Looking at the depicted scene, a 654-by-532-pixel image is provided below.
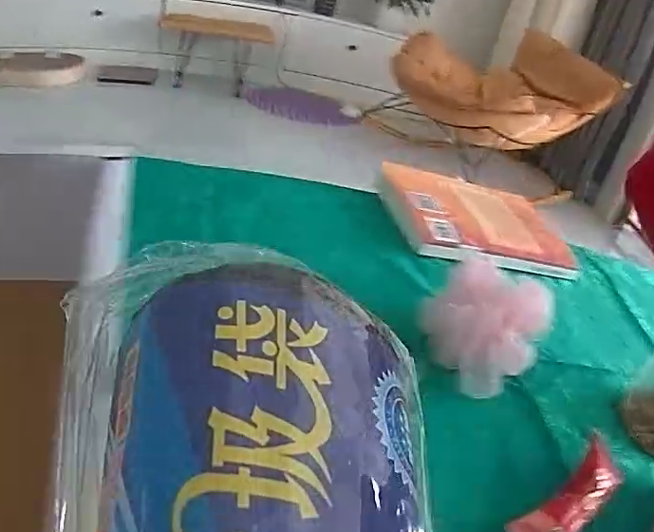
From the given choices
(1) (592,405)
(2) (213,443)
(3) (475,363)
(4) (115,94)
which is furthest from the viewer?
(4) (115,94)

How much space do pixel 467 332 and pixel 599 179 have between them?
2628mm

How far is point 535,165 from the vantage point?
2.854m

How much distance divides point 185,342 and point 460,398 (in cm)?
34.3

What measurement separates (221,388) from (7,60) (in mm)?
2841

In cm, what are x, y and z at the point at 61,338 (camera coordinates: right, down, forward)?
(-16.6, 4.0, 33.9)

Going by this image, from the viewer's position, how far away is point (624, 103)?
2.438 m

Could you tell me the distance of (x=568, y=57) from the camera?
228.3 cm

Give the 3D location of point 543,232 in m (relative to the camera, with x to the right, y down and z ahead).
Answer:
(0.253, -0.050, 0.658)

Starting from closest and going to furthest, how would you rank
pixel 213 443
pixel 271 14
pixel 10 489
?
pixel 213 443 < pixel 10 489 < pixel 271 14

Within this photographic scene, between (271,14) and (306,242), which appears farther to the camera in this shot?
(271,14)

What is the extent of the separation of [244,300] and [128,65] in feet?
9.278

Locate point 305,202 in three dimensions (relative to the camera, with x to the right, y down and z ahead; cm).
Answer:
(-2.1, -6.3, 58.2)

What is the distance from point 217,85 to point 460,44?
1.264 metres

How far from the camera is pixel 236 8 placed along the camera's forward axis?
8.321ft

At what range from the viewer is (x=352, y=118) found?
2461mm

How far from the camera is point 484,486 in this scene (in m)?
0.337

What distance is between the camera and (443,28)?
284.4 centimetres

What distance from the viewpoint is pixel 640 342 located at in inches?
22.42

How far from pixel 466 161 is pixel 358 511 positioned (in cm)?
254.0

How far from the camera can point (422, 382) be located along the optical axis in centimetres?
40.2

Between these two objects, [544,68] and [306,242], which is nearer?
[306,242]

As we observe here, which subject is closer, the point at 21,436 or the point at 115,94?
the point at 21,436
